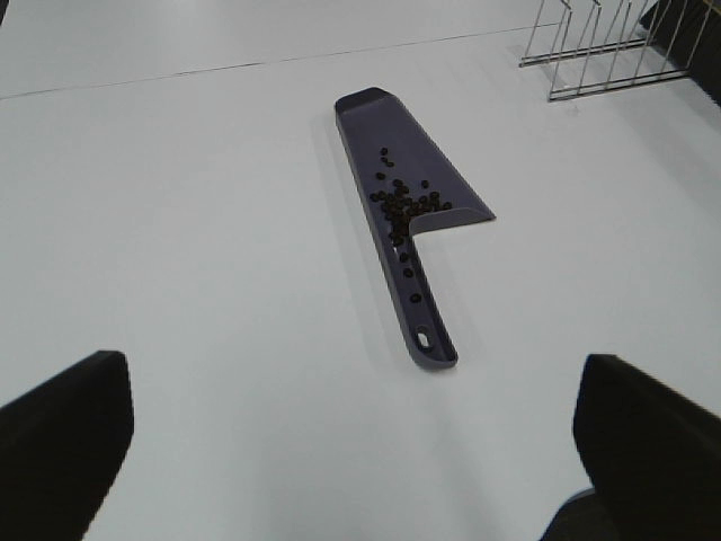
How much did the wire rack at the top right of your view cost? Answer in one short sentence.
I can't tell what the wire rack cost from this photo.
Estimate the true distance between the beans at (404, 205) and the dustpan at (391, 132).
approximately 0.101 m
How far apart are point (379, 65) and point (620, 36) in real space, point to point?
approximately 0.284 m
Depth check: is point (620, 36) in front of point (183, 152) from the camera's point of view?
no
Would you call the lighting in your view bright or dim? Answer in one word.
Bright
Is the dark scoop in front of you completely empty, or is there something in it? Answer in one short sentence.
It isn't empty; it has some small, dark, bean-like pieces in it.
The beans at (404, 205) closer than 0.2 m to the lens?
no
